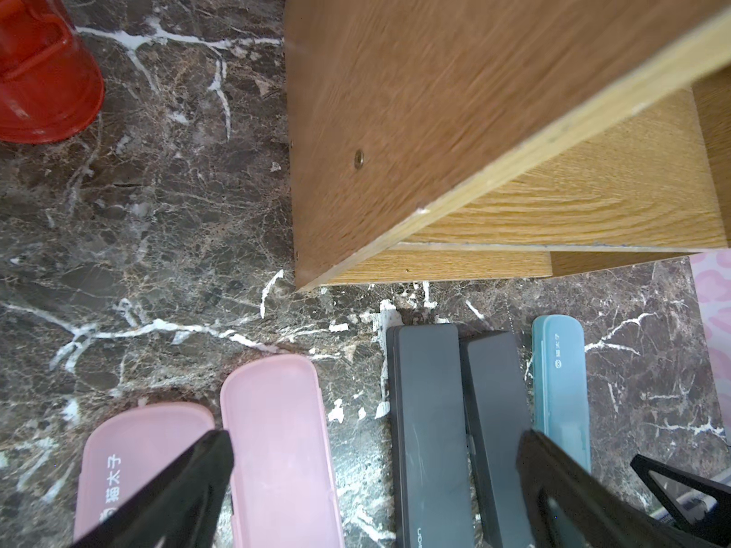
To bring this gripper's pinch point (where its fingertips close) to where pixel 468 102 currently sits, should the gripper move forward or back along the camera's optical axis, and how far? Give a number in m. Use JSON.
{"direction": "back", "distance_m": 0.028}

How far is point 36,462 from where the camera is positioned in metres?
0.201

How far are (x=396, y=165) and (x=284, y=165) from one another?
0.712ft

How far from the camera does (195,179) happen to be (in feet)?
0.849

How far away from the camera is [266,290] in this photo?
267 mm

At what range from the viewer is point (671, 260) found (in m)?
0.525

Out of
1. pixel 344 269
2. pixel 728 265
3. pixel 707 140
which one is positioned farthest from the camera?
pixel 728 265

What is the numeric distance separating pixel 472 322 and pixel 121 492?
32.2 centimetres

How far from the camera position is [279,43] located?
11.95 inches

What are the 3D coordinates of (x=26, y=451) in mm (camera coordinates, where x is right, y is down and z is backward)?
(-215, 106, -200)

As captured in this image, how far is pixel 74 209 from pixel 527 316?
1.475 ft

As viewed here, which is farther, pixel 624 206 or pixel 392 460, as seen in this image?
pixel 392 460

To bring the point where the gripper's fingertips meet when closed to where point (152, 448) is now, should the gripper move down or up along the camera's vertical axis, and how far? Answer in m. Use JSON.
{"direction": "down", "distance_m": 0.058}

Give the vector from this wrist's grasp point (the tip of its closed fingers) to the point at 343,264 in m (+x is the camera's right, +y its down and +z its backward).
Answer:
(-0.014, -0.055, -0.063)

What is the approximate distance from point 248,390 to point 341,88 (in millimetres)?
200

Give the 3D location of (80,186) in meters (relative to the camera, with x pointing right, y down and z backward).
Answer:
(-0.208, -0.060, -0.230)

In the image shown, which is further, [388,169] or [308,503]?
[308,503]

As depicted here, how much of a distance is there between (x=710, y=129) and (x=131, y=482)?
493 millimetres

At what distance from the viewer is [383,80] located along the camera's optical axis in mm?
107

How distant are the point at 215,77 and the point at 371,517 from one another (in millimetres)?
392

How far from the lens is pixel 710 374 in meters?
0.523

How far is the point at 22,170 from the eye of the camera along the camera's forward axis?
0.219m

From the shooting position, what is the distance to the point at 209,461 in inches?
3.34

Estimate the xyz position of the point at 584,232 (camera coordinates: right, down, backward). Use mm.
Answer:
(123, -22, -170)

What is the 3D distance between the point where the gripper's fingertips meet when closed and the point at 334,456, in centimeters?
20.2

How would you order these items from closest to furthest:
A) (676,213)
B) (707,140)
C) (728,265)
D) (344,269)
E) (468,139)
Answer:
(468,139) < (344,269) < (676,213) < (707,140) < (728,265)

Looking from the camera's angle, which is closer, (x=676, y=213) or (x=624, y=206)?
(x=624, y=206)
